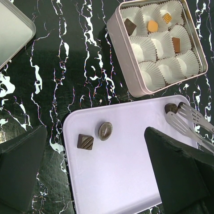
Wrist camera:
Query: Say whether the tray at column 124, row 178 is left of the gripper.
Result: no
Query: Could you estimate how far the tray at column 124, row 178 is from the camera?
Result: ~35.1 centimeters
